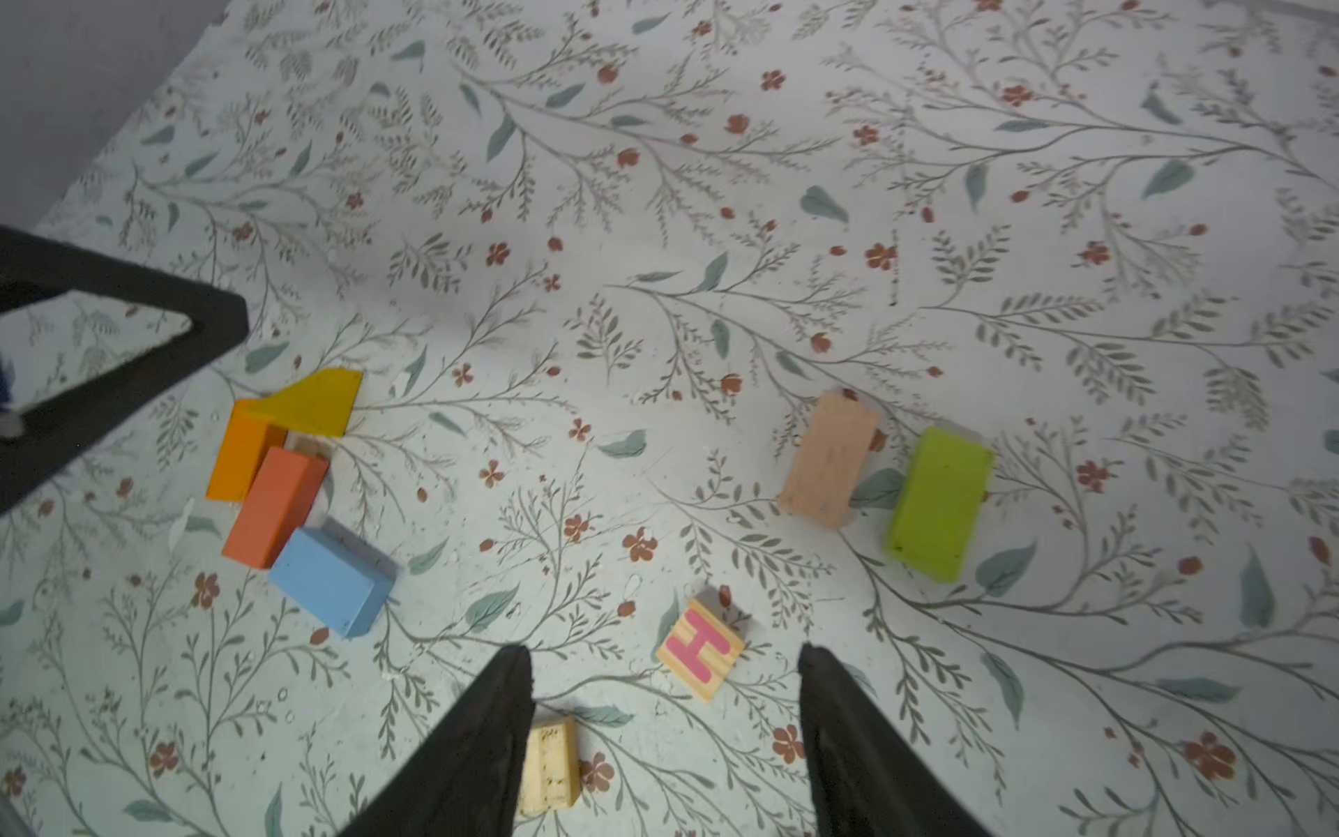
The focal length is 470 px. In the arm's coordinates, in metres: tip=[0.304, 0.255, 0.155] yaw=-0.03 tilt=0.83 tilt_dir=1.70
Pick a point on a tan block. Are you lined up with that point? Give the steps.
Tan block: at (699, 652)
Where the gripper would land, going straight down: (708, 625)
Gap right in the image ≈ -0.004 m
Gap up in the image ≈ -0.010 m
Image right, in the arm's axes = (cos(yaw), sin(yaw)) = (cos(-0.03), sin(-0.03)) = (1.000, -0.030)
Image up, in the arm's axes = (-sin(yaw), cos(yaw)) = (0.030, 1.000)
Move = gap right × image right + gap up × image up = -0.004 × (1.000, -0.030) + (-0.010) × (0.030, 1.000) = (-0.004, -0.010) m
Target = tip + move = (0.304, 0.255) + (-0.004, -0.010) = (0.300, 0.245) m
Distance to move = √((-0.004)² + (-0.010)²) = 0.011 m
Lined up (within 0.02 m)? 0.011 < 0.02, so yes
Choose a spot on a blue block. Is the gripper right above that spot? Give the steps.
Blue block: at (328, 579)
Where the gripper would land, going straight down: (708, 625)
Gap right in the image ≈ -0.199 m
Gap up in the image ≈ 0.020 m
Image right, in the arm's axes = (cos(yaw), sin(yaw)) = (cos(-0.03), sin(-0.03)) = (1.000, -0.030)
Image up, in the arm's axes = (-sin(yaw), cos(yaw)) = (0.030, 1.000)
Move = gap right × image right + gap up × image up = -0.199 × (1.000, -0.030) + 0.020 × (0.030, 1.000) = (-0.198, 0.026) m
Target = tip + move = (0.304, 0.255) + (-0.198, 0.026) = (0.106, 0.281) m
Distance to move = √((-0.198)² + 0.026²) = 0.200 m
Lined up (within 0.02 m)? 0.200 ≥ 0.02, so no
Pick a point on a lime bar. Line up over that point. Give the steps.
Lime bar: at (932, 527)
Where the gripper would land, going straight down: (708, 625)
Gap right in the image ≈ 0.102 m
Gap up in the image ≈ 0.039 m
Image right, in the arm's axes = (cos(yaw), sin(yaw)) = (cos(-0.03), sin(-0.03)) = (1.000, -0.030)
Image up, in the arm's axes = (-sin(yaw), cos(yaw)) = (0.030, 1.000)
Move = gap right × image right + gap up × image up = 0.102 × (1.000, -0.030) + 0.039 × (0.030, 1.000) = (0.103, 0.036) m
Target = tip + move = (0.304, 0.255) + (0.103, 0.036) = (0.407, 0.291) m
Distance to move = √(0.103² + 0.036²) = 0.109 m
Lined up already (within 0.02 m)? 0.109 ≥ 0.02, so no
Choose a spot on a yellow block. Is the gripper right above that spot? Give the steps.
Yellow block: at (309, 408)
Where the gripper would land, going straight down: (708, 625)
Gap right in the image ≈ -0.222 m
Gap up in the image ≈ 0.106 m
Image right, in the arm's axes = (cos(yaw), sin(yaw)) = (cos(-0.03), sin(-0.03)) = (1.000, -0.030)
Image up, in the arm's axes = (-sin(yaw), cos(yaw)) = (0.030, 1.000)
Move = gap right × image right + gap up × image up = -0.222 × (1.000, -0.030) + 0.106 × (0.030, 1.000) = (-0.219, 0.113) m
Target = tip + move = (0.304, 0.255) + (-0.219, 0.113) = (0.085, 0.368) m
Distance to move = √((-0.219)² + 0.113²) = 0.246 m
Lined up (within 0.02 m)? 0.246 ≥ 0.02, so no
